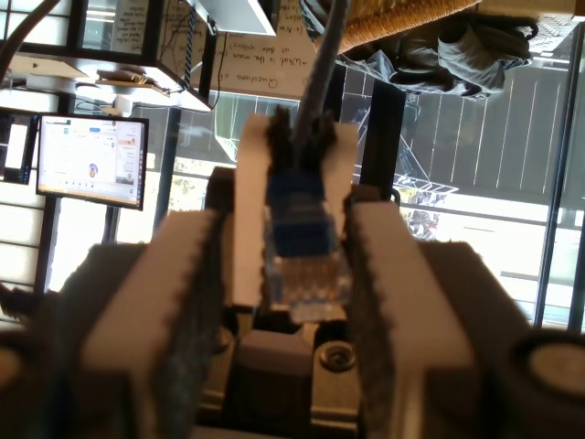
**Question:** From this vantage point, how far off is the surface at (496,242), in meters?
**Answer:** 3.135 m

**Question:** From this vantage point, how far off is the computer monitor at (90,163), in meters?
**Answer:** 2.223 m

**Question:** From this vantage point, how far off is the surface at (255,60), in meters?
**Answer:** 2.546 m

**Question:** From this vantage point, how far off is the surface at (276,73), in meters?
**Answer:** 2.570 m

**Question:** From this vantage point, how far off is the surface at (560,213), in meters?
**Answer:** 3.065 m

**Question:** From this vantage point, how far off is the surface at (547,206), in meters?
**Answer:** 3.095 m

